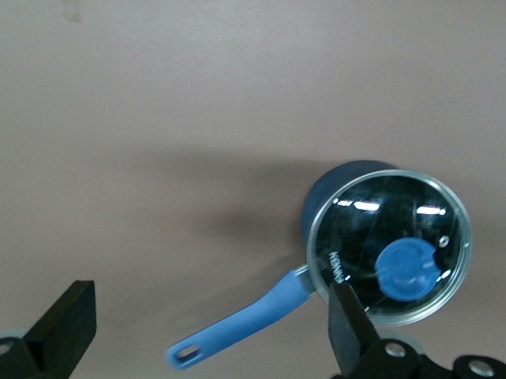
### Listing the blue knob and the blue handle by position from left to right, someone accidentally reversed the order. Which ended up last, the blue handle or the blue knob?
The blue handle.

### If sunlight bounced off a mirror at the blue knob and landed on the blue handle, which way in the frame would the reflected light travel, left or right?
Left.

